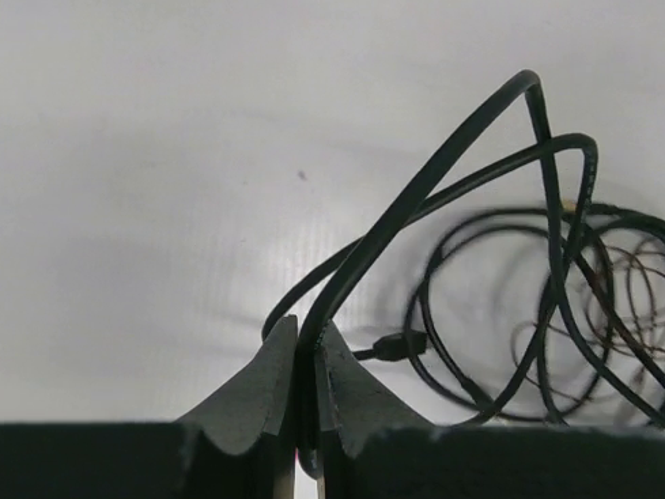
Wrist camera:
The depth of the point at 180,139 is 300 mm.
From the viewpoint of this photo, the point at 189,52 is 301 mm away.
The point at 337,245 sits 316 mm from the camera.
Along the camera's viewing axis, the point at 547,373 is 335 mm out.
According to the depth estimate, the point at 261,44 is 308 mm from the camera.
